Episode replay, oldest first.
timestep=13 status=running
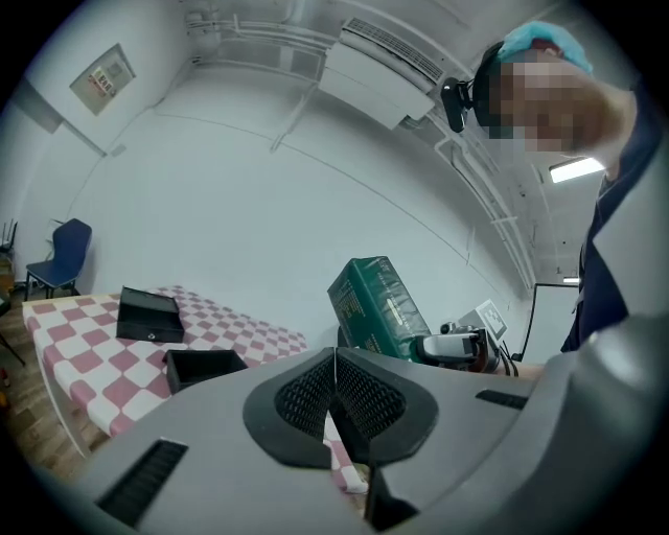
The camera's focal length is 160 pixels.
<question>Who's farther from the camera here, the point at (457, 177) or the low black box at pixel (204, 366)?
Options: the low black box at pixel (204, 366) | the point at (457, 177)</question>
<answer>the point at (457, 177)</answer>
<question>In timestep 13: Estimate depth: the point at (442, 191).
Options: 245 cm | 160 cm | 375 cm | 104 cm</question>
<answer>160 cm</answer>
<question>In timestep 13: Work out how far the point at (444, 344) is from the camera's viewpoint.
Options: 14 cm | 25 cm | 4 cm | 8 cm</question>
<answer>14 cm</answer>
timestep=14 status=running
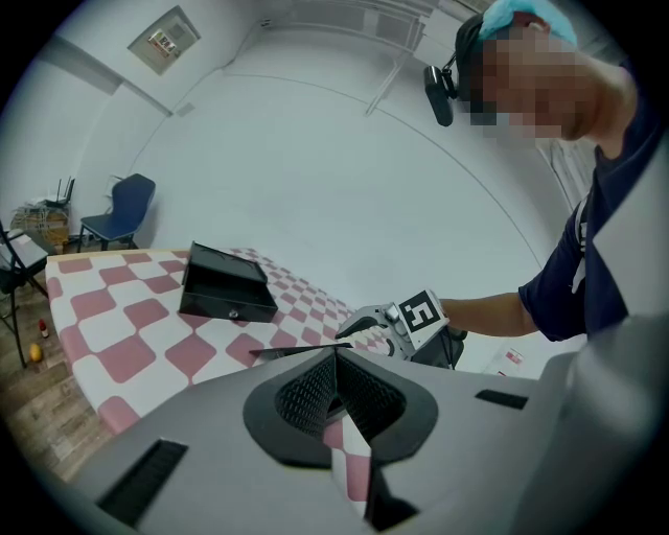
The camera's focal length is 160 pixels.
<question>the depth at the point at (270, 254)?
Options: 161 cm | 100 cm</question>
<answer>100 cm</answer>
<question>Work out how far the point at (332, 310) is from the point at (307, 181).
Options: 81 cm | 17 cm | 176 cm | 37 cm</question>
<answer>81 cm</answer>
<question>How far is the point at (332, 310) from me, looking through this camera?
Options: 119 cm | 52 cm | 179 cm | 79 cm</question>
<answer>79 cm</answer>
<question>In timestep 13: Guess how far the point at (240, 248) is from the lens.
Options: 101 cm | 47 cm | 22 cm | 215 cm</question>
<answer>101 cm</answer>
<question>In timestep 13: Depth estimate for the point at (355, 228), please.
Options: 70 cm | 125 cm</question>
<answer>125 cm</answer>
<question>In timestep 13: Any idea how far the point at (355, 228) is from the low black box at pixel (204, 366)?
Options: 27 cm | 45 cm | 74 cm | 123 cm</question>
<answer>123 cm</answer>
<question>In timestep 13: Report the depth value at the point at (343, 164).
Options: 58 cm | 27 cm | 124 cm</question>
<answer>124 cm</answer>
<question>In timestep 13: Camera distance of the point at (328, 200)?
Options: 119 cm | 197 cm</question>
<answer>119 cm</answer>
